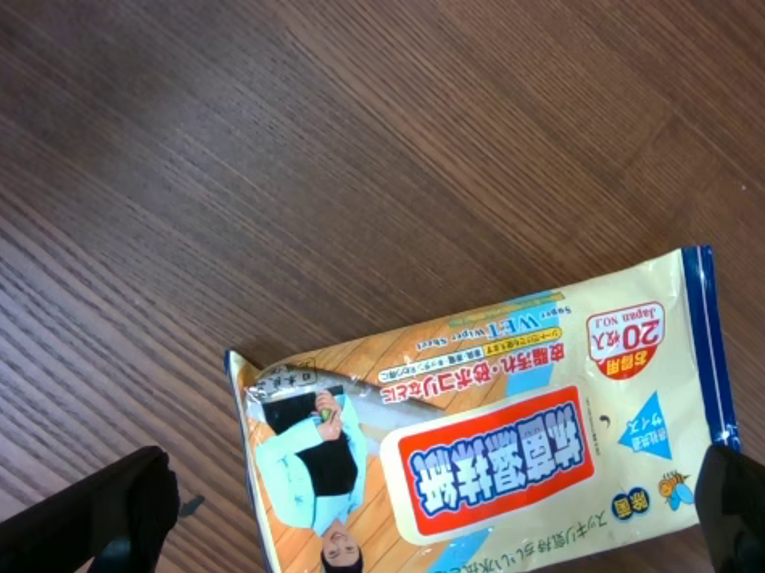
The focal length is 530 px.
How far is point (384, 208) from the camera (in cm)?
23.6
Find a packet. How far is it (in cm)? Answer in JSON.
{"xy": [477, 443], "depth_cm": 21.4}
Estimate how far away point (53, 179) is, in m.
0.21
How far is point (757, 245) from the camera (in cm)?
26.8
